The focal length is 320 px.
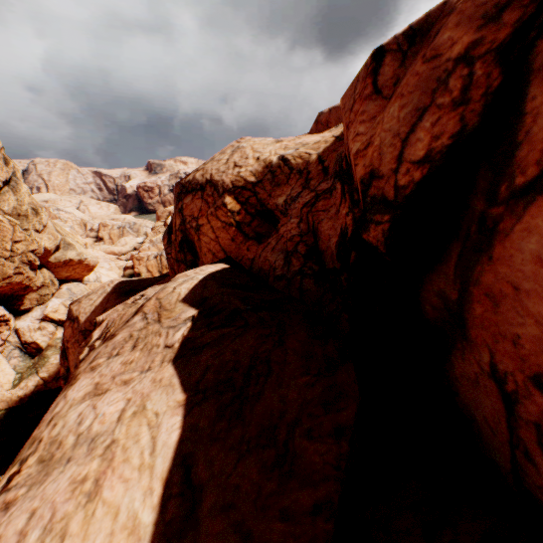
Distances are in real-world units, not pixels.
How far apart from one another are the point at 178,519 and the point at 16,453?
30.9 meters

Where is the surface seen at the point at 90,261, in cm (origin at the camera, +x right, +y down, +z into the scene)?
(-2587, -148, 4606)

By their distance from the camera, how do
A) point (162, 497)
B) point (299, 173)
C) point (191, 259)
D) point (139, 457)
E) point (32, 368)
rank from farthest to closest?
point (32, 368) > point (191, 259) > point (299, 173) > point (139, 457) > point (162, 497)

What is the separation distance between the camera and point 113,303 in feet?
77.1

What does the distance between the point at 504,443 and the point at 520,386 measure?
4.49 ft

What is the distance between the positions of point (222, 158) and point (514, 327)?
15589 mm

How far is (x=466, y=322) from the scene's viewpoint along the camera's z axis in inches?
289

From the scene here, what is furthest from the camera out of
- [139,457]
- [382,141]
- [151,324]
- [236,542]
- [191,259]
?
[191,259]

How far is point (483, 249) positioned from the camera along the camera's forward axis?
6.68 m

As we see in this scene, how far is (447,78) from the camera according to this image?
250 inches

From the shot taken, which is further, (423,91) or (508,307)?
(423,91)

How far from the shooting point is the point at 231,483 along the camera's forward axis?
6000 mm

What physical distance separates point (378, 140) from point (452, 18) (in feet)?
8.72

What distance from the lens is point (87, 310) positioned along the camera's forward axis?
24113 mm

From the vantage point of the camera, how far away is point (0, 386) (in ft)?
115

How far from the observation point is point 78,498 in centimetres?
616

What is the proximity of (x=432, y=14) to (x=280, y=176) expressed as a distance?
8.00 metres

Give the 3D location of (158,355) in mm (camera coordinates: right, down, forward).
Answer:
(-3259, 2433, 9257)

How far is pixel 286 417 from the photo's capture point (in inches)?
265

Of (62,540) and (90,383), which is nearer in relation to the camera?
(62,540)

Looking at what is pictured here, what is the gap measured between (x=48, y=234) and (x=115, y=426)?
4283 cm

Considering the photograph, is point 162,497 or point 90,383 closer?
point 162,497

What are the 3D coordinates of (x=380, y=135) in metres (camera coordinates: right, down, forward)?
(2.79, -3.47, 8.11)
